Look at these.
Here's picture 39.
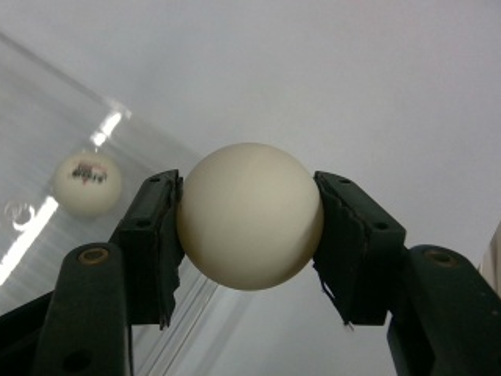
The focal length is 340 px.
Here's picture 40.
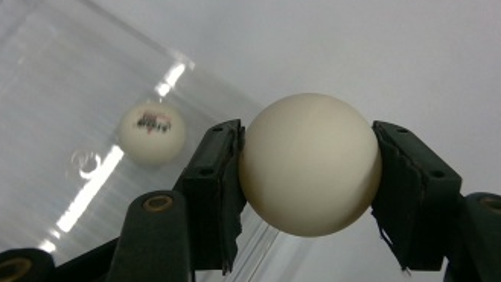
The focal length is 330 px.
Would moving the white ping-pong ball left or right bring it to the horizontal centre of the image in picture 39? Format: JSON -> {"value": "right"}
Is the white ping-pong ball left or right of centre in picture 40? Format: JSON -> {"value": "left"}
